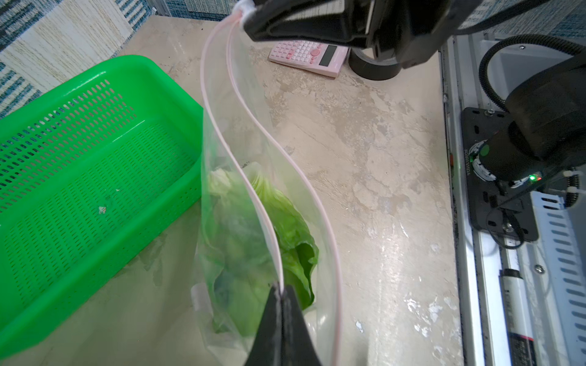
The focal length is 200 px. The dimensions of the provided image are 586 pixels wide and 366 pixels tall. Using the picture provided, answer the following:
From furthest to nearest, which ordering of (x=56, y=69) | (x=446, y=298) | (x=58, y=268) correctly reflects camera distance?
(x=56, y=69)
(x=58, y=268)
(x=446, y=298)

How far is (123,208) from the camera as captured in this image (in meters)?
0.31

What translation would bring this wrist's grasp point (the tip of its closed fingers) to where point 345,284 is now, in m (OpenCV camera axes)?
(0.077, 0.075, 0.161)

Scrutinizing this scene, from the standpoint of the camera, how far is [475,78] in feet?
1.22

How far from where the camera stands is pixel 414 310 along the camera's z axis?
24.0 cm

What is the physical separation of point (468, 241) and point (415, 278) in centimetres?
8.8

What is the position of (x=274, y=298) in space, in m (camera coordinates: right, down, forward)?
(-0.004, 0.046, 0.082)

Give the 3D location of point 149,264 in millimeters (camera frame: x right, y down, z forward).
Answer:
(-183, 111, 280)

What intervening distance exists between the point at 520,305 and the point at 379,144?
240mm

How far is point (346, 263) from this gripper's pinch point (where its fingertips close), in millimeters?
196

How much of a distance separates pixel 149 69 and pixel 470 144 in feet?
1.67

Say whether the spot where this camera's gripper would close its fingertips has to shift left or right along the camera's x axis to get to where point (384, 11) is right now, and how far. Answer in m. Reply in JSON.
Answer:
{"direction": "right", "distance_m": 0.060}

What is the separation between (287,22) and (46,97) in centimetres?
37.8

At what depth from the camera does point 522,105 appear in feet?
0.74

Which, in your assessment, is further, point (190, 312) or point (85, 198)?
point (85, 198)

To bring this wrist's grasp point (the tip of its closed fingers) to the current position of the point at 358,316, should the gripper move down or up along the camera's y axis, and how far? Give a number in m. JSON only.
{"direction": "down", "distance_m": 0.102}

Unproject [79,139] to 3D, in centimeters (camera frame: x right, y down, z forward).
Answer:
(-33.3, -5.9, 33.4)

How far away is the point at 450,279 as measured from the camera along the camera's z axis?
0.25m

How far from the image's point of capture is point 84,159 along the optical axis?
1.144 ft

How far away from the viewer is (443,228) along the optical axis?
0.28 metres

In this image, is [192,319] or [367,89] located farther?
[367,89]

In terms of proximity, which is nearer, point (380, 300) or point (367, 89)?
point (380, 300)

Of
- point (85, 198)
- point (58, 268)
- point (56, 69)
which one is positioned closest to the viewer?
point (58, 268)

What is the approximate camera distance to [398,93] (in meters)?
0.38

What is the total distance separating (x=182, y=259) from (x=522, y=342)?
15.77 inches

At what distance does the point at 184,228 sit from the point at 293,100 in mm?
275

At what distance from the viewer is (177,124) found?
0.36 metres
